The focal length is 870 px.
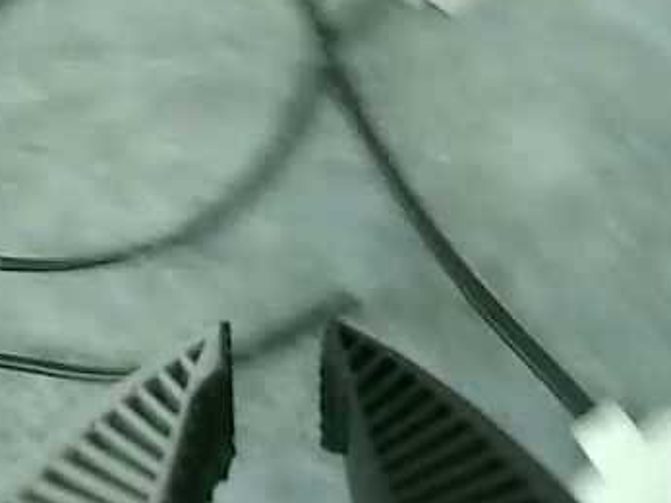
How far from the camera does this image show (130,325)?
21.0 centimetres

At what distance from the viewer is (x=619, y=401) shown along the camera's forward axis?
19.8 centimetres

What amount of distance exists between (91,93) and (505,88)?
4.34 inches

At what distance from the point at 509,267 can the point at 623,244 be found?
28 mm

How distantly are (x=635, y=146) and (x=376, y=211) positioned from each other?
6.7 cm

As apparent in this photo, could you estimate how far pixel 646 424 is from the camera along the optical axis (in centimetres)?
19.6

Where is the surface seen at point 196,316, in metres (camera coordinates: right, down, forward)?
(-0.033, 0.015, 0.209)

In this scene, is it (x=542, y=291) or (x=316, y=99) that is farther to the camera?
(x=316, y=99)

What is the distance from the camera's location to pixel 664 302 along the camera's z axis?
8.06 inches

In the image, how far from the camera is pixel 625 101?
22.2cm

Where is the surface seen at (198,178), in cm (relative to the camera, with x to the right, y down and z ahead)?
(-3.5, -1.9, 22.2)

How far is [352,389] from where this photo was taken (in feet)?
0.377

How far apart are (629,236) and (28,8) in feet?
0.569

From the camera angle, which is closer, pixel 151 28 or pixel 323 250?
pixel 323 250

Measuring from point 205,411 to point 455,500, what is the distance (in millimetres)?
35

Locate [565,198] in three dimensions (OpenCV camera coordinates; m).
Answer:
(0.056, -0.013, 0.214)

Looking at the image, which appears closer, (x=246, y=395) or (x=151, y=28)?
(x=246, y=395)

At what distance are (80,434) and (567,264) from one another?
137 millimetres

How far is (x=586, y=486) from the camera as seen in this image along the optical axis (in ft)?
0.622

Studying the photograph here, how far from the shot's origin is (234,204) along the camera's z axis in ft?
0.717

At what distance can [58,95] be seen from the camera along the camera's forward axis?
0.232 meters
